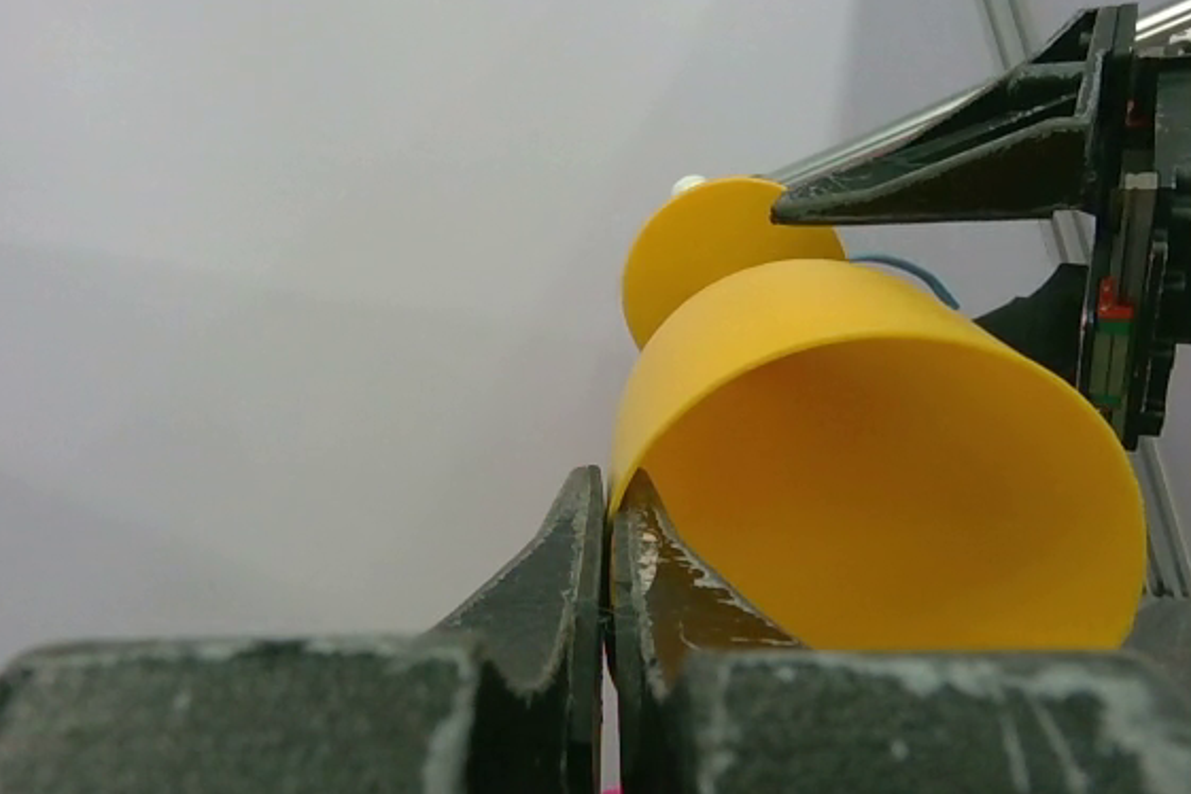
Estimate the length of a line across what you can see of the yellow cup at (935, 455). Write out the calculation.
Physical size ≈ 7.6 cm
Edge pixels: (616, 436), (1129, 467)
Size in the image = √((1129 − 616)² + (467 − 436)²) = 514 px
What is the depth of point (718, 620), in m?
0.08
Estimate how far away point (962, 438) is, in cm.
16.0
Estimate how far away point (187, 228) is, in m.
0.60
